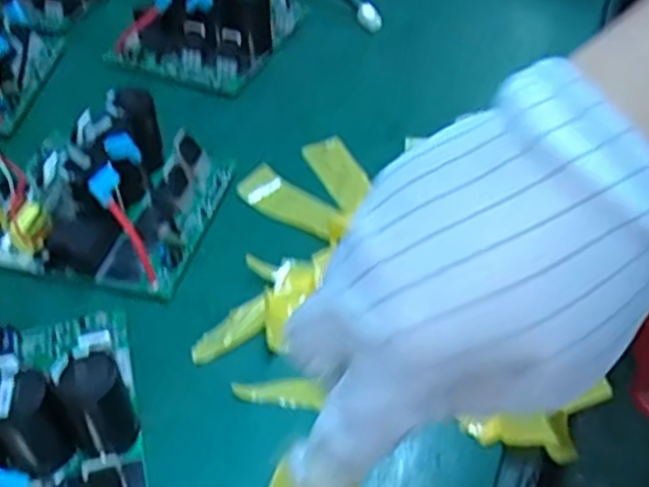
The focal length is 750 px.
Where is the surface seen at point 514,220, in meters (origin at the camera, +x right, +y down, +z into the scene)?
(0.048, -0.006, 0.191)

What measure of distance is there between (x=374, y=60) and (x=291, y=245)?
225 mm

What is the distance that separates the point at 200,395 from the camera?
387 mm

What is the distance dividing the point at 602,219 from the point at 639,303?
0.095 feet

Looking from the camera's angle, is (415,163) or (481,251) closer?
(481,251)

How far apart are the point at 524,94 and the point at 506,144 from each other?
0.02 metres

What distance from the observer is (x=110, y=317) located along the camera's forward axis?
0.42 m

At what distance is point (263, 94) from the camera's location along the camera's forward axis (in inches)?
22.90

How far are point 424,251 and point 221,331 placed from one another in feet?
0.76

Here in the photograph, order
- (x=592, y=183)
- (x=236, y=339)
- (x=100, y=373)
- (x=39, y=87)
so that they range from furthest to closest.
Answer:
(x=39, y=87), (x=236, y=339), (x=100, y=373), (x=592, y=183)

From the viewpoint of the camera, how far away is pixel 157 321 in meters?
0.42

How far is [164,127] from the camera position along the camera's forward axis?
570 mm

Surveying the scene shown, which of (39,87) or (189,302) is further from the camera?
(39,87)

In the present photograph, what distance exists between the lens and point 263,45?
0.60 meters

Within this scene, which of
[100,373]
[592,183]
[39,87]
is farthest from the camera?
[39,87]

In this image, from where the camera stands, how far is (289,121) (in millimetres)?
574

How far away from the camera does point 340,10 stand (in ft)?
2.09

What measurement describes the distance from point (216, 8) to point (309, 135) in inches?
4.90

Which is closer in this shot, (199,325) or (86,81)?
(199,325)

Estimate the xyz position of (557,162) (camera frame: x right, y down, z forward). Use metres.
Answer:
(0.058, -0.020, 0.188)

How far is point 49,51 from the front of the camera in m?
0.61

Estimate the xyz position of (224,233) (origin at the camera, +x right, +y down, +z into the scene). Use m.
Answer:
(-0.062, -0.006, 0.469)

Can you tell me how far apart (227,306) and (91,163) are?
0.11 meters
